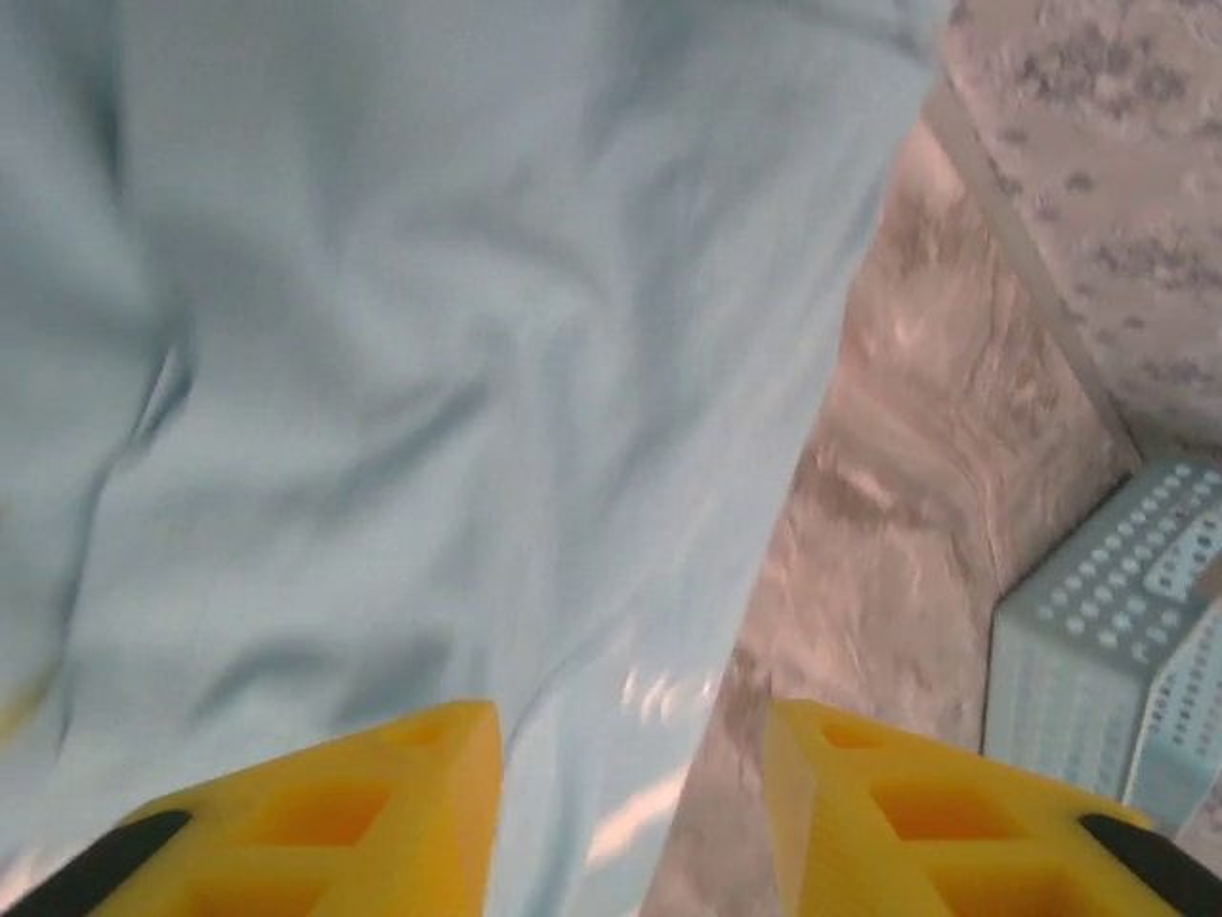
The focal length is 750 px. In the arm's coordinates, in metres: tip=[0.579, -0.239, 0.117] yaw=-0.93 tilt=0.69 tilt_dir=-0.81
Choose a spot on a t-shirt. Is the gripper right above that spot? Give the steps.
T-shirt: at (382, 383)
Going straight down, the gripper lands at: (359, 504)
Gap right in the picture: about 0.009 m
Gap up in the picture: about 0.025 m
Picture right, in the arm's axes = (cos(yaw), sin(yaw)) = (cos(-0.93), sin(-0.93)) = (0.598, -0.802)
Picture up, in the arm's axes = (-sin(yaw), cos(yaw)) = (0.802, 0.598)
Move = gap right * picture right + gap up * picture up = 0.009 * (0.598, -0.802) + 0.025 * (0.802, 0.598) = (0.025, 0.008) m
Target = tip + move = (0.579, -0.239) + (0.025, 0.008) = (0.604, -0.231) m
Length of the move = sqrt(0.025^2 + 0.008^2) = 0.026 m
Lined up (within 0.02 m)? 0.026 >= 0.02, so no
